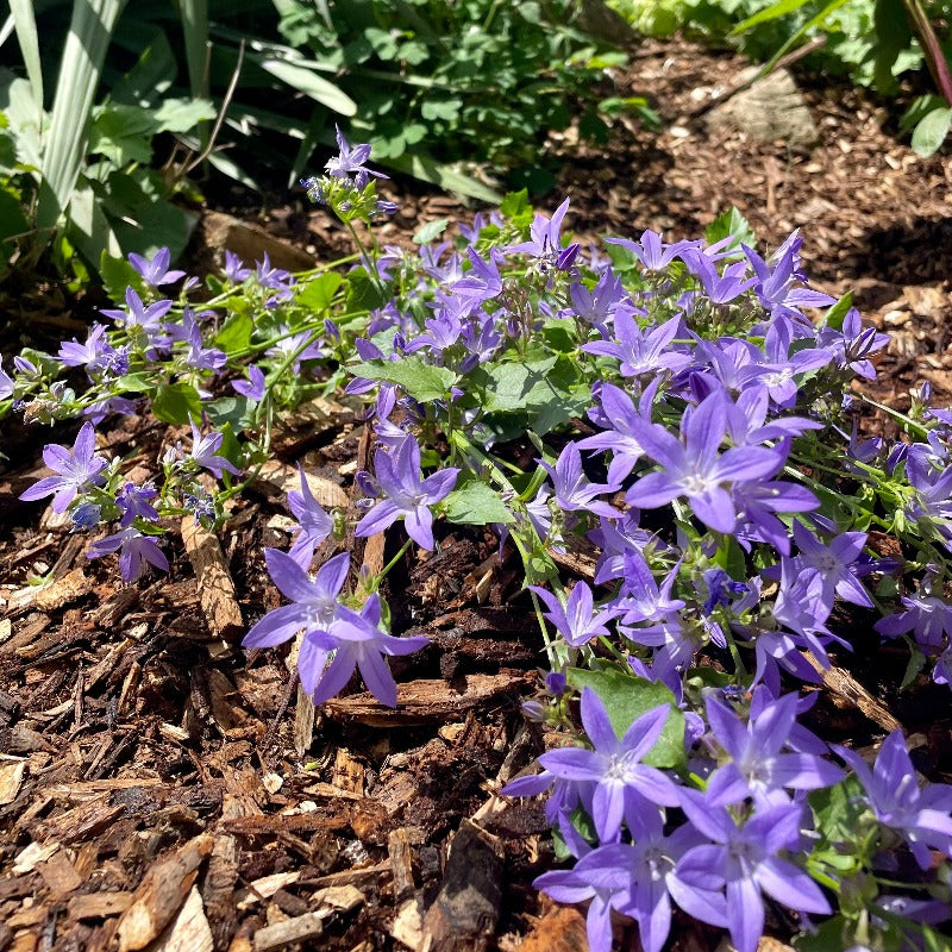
**Measure the straight-line distance from the green leaf at 633,706 to the large wood chip at 428,701.**
About 93 millimeters.

**Longest dimension, the large wood chip at 428,701 vs the green leaf at 633,706: which is greater?**
The large wood chip.

**Depth of the large wood chip at 428,701 from the viewer?**
About 435 millimeters.

**Grasp planning: width of the large wood chip at 428,701?**
About 13 millimeters.

